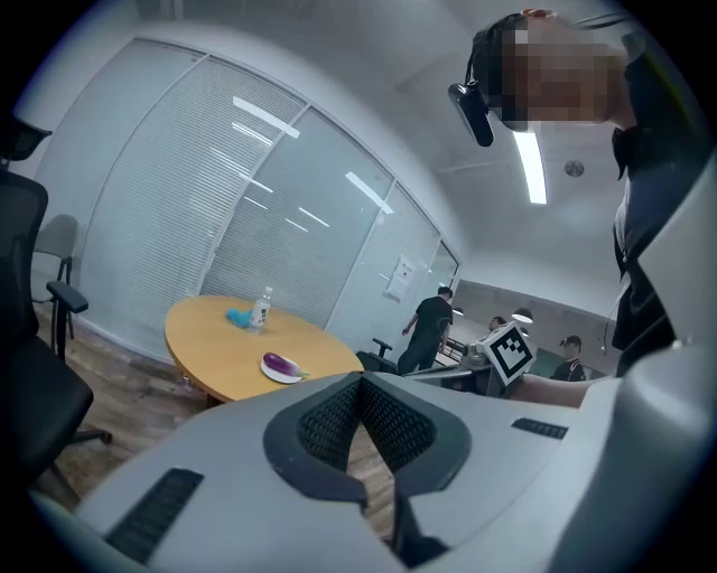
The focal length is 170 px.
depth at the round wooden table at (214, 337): 0.509 m
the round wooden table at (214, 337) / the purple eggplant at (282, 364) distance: 0.292 m
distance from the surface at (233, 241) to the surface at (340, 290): 0.955 m
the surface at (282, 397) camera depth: 0.076 m
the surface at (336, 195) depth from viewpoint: 1.329 m
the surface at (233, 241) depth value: 0.994 m
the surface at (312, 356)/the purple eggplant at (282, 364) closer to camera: the purple eggplant at (282, 364)
